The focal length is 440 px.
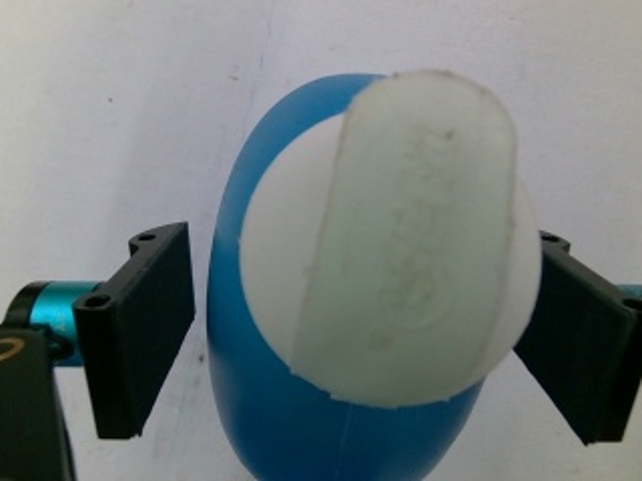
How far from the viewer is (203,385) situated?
0.23 m

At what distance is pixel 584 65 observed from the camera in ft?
0.81

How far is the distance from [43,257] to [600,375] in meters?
0.26

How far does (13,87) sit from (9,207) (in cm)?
6.8

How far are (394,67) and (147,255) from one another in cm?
20.1

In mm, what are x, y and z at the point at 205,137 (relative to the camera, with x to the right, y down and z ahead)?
(-64, -57, 238)

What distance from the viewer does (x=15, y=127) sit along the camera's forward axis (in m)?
0.23

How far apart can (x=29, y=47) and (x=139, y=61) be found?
0.07 meters

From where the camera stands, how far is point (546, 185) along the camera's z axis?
9.48 inches

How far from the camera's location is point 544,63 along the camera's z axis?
0.25 metres

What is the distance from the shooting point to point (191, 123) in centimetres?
23.8

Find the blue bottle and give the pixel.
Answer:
(330, 421)

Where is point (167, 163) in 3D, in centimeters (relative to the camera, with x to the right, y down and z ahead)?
(-8.5, -4.2, 23.6)

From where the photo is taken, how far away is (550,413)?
235mm

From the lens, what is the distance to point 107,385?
0.238ft
